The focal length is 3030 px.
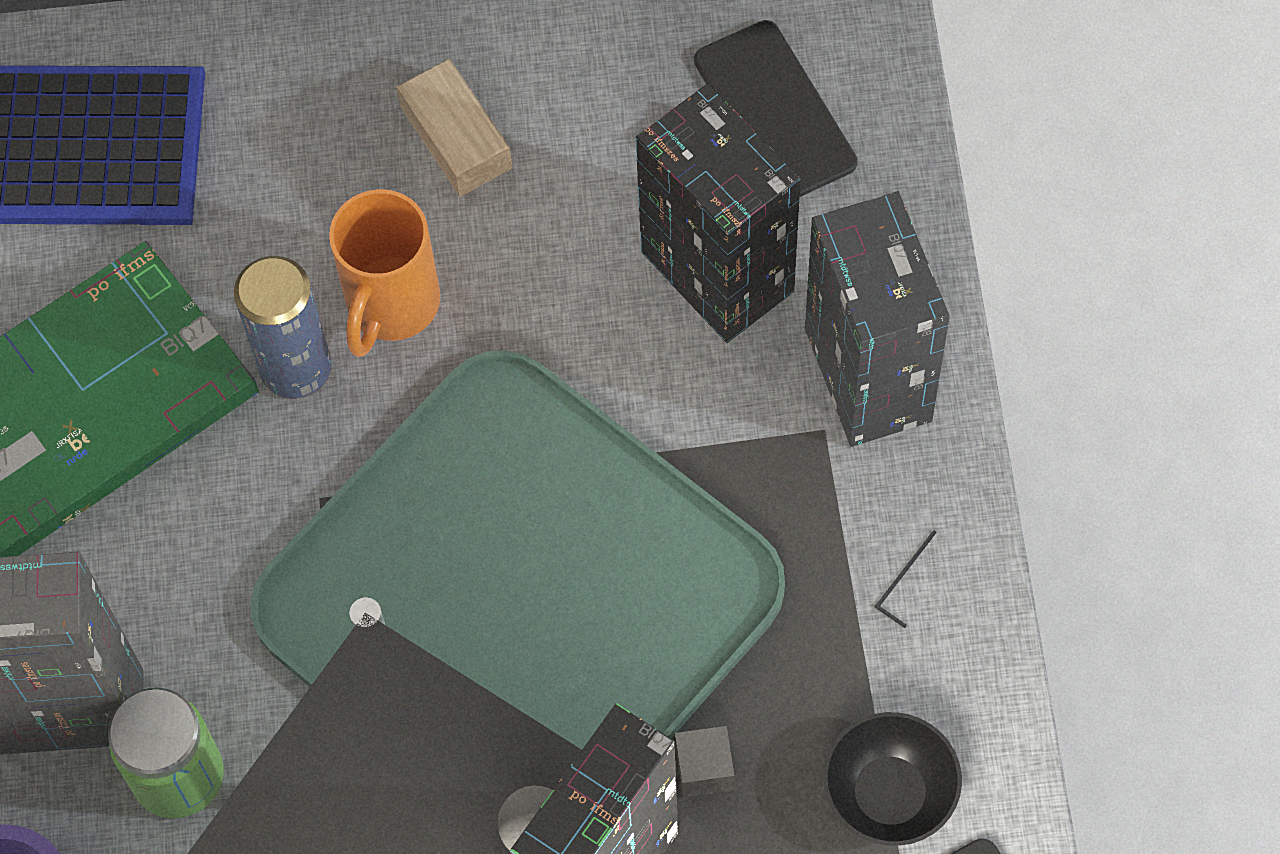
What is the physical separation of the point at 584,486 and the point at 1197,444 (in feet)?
3.155

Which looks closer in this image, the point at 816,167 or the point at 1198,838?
the point at 816,167

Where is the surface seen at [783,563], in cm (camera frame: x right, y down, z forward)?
(10.2, 9.7, 214.3)

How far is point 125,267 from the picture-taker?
7.289 ft

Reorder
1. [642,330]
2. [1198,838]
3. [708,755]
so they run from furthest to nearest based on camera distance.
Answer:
1. [1198,838]
2. [642,330]
3. [708,755]

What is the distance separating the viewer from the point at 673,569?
214.0 cm

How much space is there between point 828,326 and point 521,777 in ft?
1.853

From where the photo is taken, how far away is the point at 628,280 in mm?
2234

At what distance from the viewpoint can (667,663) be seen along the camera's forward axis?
211.2 cm

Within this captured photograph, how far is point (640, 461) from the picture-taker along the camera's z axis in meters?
2.173

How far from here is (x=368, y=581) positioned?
84.30 inches

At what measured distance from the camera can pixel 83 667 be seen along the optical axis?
6.387 feet

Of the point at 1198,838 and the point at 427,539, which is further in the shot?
the point at 1198,838

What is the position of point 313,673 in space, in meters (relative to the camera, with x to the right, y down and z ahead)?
(-0.228, 0.172, 2.115)

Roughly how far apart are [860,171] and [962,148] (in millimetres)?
823

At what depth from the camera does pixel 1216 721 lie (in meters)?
2.822

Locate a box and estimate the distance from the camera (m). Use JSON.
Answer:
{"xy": [875, 318], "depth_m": 2.019}

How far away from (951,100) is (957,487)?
3.295ft

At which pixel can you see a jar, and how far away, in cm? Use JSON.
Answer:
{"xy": [165, 753], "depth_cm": 198.9}
